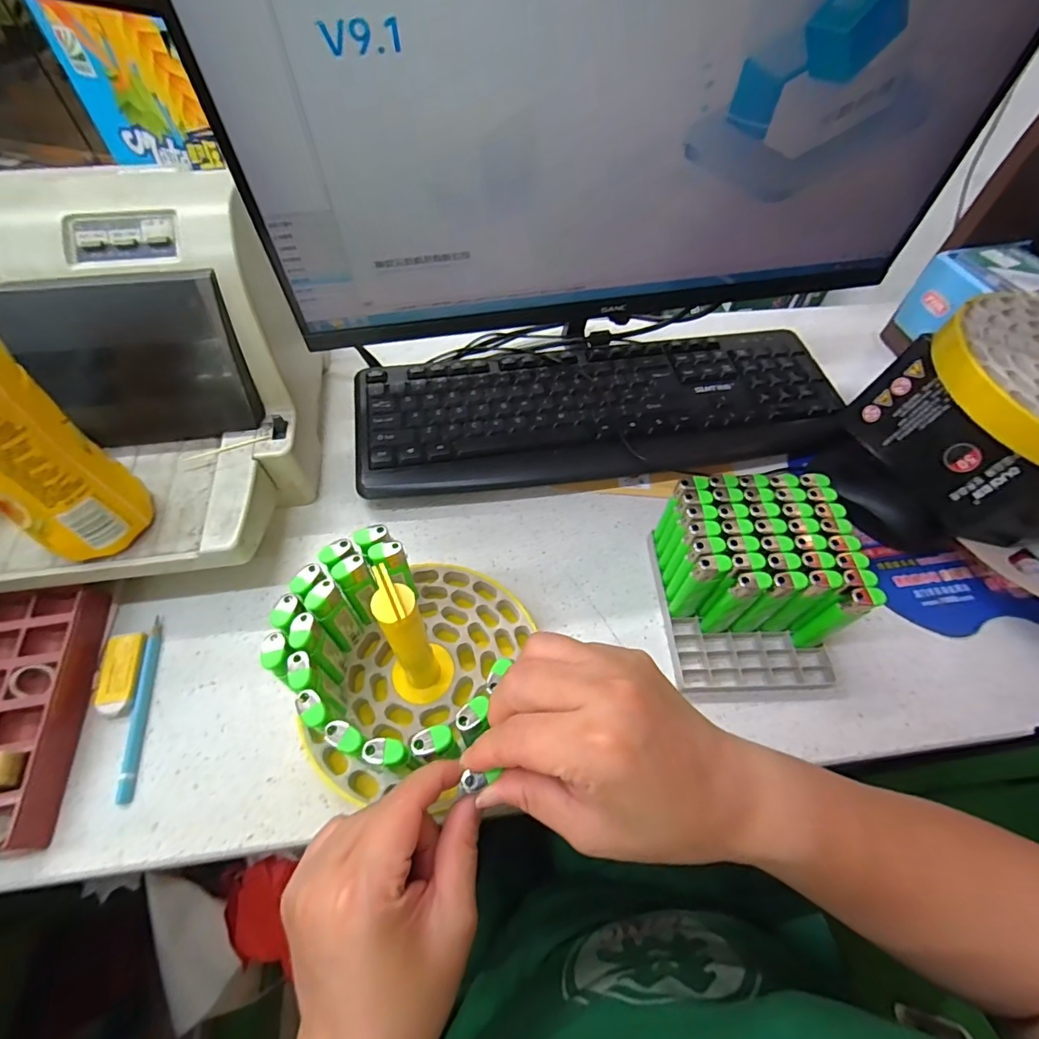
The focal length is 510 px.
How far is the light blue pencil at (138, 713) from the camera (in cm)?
32.3
